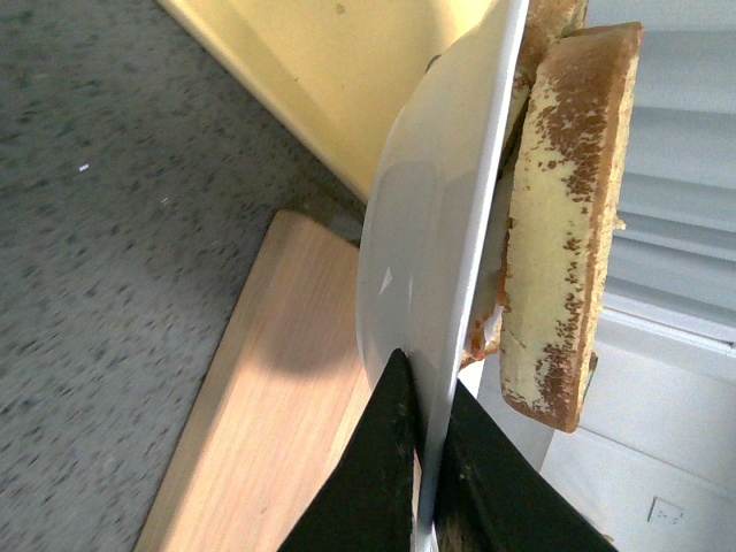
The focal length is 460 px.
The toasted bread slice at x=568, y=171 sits 3.8 inches from the camera.
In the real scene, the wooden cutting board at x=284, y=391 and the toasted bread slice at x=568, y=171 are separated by 5.8 inches, point to point.
